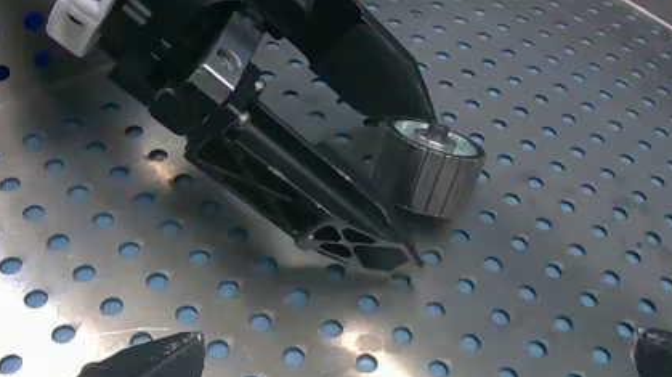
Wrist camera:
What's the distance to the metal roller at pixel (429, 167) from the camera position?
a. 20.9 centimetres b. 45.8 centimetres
a
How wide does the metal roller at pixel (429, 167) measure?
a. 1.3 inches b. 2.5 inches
a
